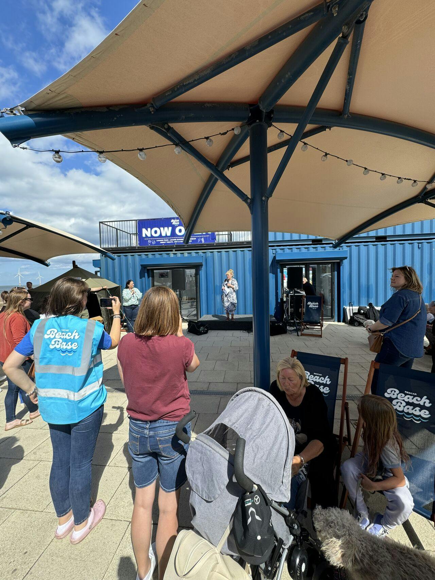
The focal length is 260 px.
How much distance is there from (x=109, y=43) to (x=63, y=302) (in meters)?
1.53

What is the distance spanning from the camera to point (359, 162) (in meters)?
3.79

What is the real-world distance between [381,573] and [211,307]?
1024cm

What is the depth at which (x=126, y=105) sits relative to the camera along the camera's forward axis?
224cm

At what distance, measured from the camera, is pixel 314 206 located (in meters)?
5.27

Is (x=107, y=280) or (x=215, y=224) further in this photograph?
(x=107, y=280)

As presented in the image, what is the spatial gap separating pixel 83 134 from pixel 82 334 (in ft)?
6.99

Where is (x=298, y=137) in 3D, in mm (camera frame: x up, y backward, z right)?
(1406, -2369, 742)

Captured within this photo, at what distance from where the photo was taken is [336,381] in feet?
7.89

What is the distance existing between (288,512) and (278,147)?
3.81 m

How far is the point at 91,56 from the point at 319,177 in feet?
12.0

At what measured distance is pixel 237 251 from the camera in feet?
36.1

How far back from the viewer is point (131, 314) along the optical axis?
8.52 metres

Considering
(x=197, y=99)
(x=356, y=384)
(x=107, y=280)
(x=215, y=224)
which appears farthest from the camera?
(x=107, y=280)

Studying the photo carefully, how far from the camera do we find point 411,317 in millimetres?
2609

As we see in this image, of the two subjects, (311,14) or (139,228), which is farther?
(139,228)

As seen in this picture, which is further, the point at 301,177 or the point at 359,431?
the point at 301,177

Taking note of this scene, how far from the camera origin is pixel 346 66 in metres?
2.28

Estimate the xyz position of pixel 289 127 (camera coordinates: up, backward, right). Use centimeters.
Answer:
(205, -325, 91)

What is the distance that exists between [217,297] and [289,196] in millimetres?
6841

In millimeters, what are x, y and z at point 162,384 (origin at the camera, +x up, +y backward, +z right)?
(-532, -1456, -308)

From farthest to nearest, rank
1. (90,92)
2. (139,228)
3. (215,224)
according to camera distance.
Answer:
(139,228)
(215,224)
(90,92)

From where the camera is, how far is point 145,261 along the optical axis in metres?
11.5
